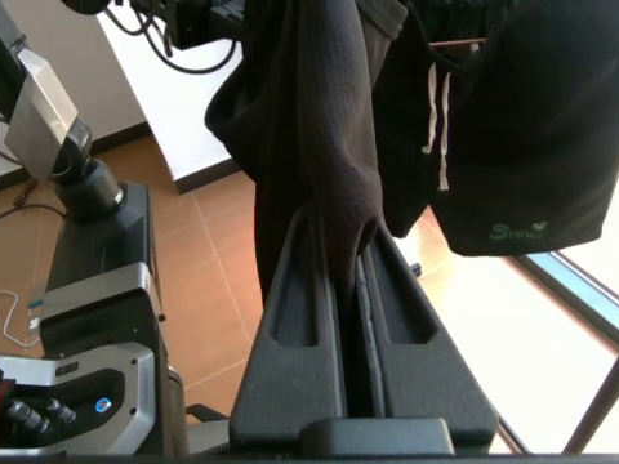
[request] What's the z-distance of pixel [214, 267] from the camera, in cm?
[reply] ~160.4 centimeters
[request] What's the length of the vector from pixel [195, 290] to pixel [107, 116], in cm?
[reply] ~138.9 centimeters
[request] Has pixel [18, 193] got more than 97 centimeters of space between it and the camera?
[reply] Yes
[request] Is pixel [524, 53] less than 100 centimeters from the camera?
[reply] Yes
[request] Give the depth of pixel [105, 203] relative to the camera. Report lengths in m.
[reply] ~0.615 meters
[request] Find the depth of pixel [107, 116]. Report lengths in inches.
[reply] ~92.0 inches
